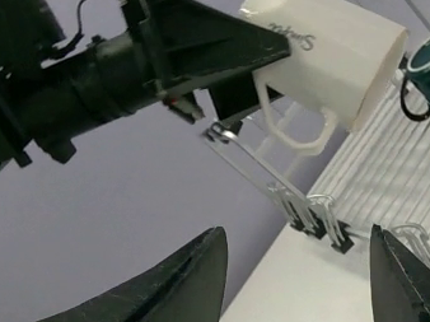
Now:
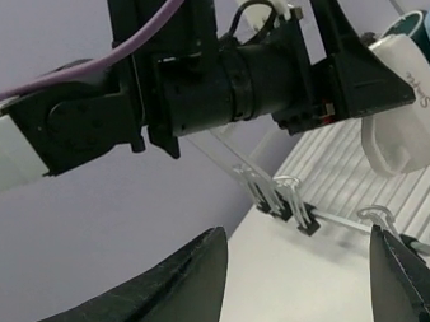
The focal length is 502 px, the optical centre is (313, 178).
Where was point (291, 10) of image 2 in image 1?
moved
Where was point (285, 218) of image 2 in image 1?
[319, 236]
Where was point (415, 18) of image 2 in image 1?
out of view
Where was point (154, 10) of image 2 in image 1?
moved
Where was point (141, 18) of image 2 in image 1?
moved
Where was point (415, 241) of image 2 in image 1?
out of view
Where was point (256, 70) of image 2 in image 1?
moved
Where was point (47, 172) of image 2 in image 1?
moved
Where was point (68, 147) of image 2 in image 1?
moved
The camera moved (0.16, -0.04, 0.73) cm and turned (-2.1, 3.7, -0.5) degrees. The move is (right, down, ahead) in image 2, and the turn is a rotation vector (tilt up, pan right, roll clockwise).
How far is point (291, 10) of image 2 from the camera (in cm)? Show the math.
Match in image 1: it moved, so can't triangulate
Depth by eye: about 38.7 cm
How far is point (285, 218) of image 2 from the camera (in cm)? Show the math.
Match in image 1: (319, 236)
Lens distortion: small
Without the rotation = (319, 236) rotated by (2.1, -3.7, 0.5) degrees = (286, 217)
Parallax in x = 286 - 285 = 1 px, too small to triangulate
Depth by eye: about 64.7 cm
